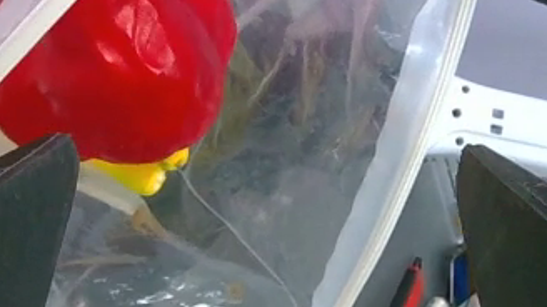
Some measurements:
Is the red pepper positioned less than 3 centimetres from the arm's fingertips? nope
